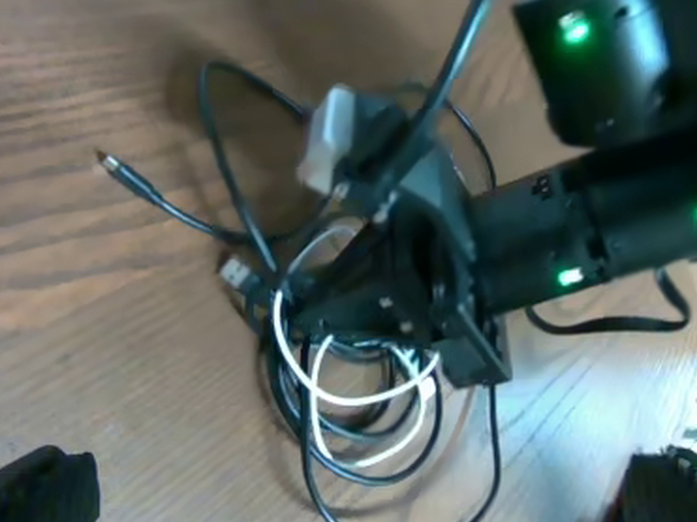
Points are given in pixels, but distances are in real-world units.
- the spot at (x=201, y=489) to the spot at (x=542, y=462) dist: 31.6 centimeters
- the spot at (x=34, y=104) to the spot at (x=455, y=459) dist: 33.3 centimeters
- the spot at (x=654, y=389) to the spot at (x=158, y=475) dist: 60.9 centimeters
- the spot at (x=158, y=475) depth value: 27.8 centimeters
- sensor-to-spot at (x=588, y=55) distance: 21.3 centimeters
- more remote of the spot at (x=654, y=389) and the spot at (x=34, y=104): The spot at (x=654, y=389)
- proximity winner the spot at (x=201, y=489) vs the spot at (x=455, y=459): The spot at (x=201, y=489)
